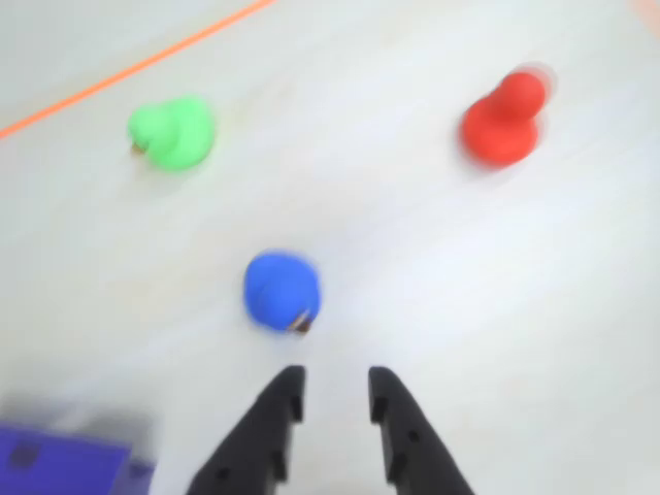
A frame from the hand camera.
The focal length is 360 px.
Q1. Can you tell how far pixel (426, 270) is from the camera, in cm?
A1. 25.8cm

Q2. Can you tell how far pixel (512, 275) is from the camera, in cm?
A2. 25.1cm

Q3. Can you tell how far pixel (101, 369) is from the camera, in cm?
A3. 25.5cm

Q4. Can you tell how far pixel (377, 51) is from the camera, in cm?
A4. 32.5cm

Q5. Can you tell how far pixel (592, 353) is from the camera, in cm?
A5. 22.7cm

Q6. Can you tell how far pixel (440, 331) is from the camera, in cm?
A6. 24.1cm

